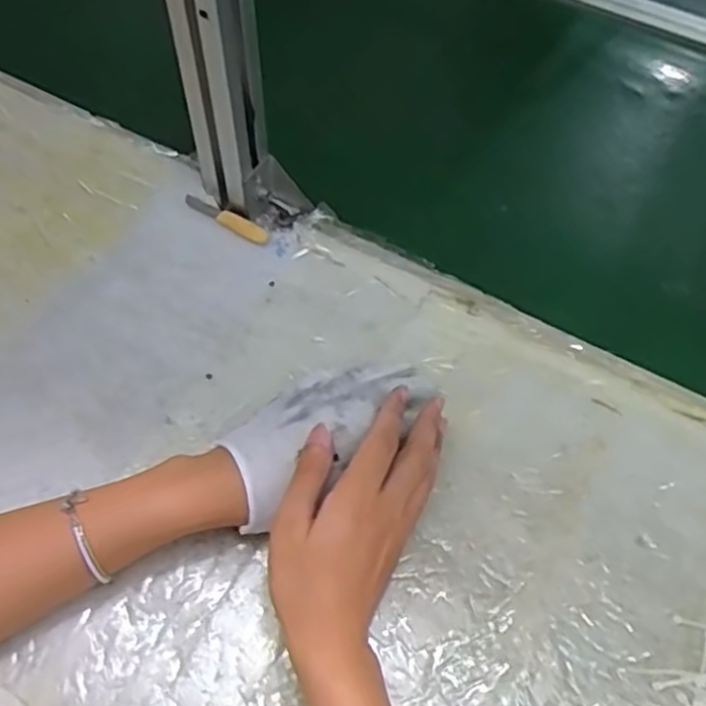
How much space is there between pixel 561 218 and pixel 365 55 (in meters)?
0.333

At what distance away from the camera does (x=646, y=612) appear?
0.444 metres

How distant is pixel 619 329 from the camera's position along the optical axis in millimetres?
1014

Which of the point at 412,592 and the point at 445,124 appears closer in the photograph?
the point at 412,592

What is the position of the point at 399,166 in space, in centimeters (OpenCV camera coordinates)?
(6.6, -26.3, 103.6)

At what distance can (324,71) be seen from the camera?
3.041ft

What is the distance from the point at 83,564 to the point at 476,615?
0.234 metres

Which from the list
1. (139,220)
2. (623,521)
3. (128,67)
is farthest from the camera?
(128,67)

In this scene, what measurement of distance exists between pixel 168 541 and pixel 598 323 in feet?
2.465

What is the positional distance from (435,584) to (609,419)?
6.71 inches

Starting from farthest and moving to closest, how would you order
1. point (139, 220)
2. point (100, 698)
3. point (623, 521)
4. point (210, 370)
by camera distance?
point (139, 220) > point (210, 370) > point (623, 521) > point (100, 698)

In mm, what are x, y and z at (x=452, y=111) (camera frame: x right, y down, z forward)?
(136, -330, 1002)

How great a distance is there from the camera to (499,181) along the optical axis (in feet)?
3.281

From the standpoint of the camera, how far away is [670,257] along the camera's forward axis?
956mm

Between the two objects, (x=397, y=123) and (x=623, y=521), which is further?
(x=397, y=123)

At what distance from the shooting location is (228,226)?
0.594 meters

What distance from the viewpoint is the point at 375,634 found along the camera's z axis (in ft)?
1.429

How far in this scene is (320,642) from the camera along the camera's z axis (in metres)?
0.385

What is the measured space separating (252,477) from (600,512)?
228 mm

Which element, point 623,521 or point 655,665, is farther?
point 623,521

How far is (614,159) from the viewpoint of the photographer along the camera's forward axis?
905 millimetres

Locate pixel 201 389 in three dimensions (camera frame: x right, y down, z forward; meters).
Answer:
(-0.108, 0.026, 0.525)

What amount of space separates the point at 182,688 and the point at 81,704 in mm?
56
